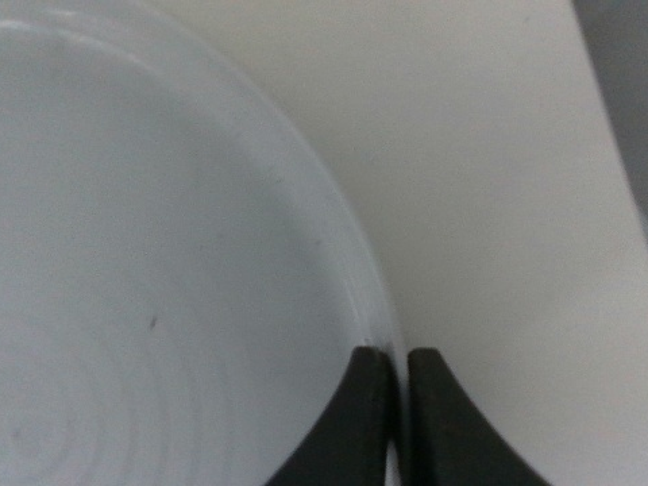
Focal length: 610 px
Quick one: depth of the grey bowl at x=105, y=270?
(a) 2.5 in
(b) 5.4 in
(b)
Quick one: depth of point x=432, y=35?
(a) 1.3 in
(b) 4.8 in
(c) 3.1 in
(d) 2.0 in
(b)
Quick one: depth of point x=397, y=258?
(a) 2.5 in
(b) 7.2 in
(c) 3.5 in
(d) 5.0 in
(d)
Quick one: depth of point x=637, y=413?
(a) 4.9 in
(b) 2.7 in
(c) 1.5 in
(a)
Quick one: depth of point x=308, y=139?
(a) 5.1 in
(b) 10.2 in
(a)
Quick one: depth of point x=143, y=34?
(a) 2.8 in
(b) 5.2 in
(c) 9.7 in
(b)
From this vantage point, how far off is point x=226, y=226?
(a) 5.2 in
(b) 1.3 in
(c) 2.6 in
(a)
